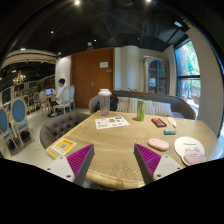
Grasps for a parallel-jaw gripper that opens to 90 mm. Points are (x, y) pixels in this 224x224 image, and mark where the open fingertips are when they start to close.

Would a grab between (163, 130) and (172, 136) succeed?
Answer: Yes

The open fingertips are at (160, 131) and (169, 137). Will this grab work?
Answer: No

